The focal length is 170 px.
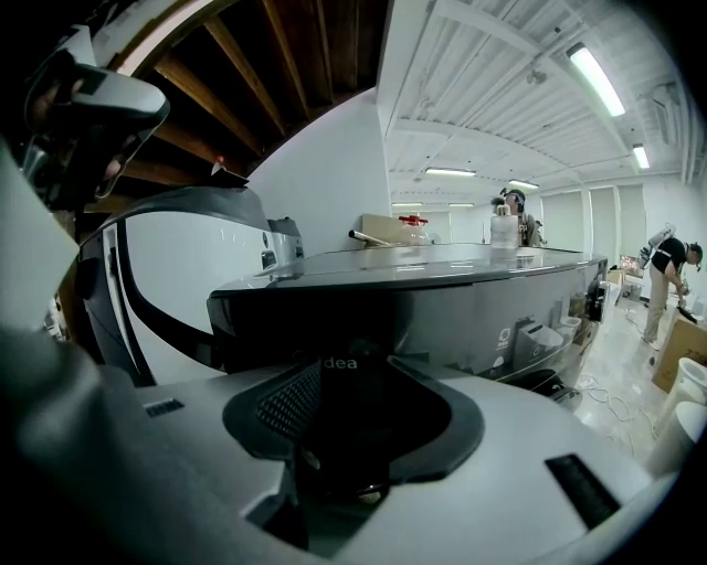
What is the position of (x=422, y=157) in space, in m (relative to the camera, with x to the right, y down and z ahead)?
(1.353, -2.496, 2.861)

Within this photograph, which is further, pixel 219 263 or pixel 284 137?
pixel 284 137

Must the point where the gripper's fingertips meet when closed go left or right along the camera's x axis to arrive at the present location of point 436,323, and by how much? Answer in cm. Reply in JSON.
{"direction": "right", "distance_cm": 5.7}

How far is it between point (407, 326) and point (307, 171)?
1645mm

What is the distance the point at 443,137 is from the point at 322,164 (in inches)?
83.51

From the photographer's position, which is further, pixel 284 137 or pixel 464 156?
pixel 464 156

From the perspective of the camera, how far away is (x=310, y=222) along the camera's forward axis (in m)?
1.445

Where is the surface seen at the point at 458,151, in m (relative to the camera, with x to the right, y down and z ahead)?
(1.997, -2.473, 2.480)

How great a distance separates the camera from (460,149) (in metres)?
2.399

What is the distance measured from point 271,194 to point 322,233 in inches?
23.83

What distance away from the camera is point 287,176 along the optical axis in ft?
4.281

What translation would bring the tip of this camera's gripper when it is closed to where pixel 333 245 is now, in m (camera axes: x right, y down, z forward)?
(-0.219, -0.351, 1.411)

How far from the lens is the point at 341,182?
139.0 cm

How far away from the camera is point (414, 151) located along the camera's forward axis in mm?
2641

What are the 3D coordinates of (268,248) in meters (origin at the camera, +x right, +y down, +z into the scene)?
(-0.299, -0.097, 0.518)

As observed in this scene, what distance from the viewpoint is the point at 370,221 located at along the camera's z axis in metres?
1.440

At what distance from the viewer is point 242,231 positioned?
1.152 feet

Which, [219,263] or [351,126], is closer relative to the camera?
[219,263]

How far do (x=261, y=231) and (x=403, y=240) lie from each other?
77.1 cm

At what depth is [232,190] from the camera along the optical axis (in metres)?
0.345

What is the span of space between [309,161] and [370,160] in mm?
564

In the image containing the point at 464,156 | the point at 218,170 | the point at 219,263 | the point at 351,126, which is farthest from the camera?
the point at 464,156

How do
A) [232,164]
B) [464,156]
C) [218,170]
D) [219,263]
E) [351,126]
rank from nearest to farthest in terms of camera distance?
[219,263] < [218,170] < [232,164] < [351,126] < [464,156]

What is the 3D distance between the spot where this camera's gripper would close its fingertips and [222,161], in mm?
852

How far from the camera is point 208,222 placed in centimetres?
26.3

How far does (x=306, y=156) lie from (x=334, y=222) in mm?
677
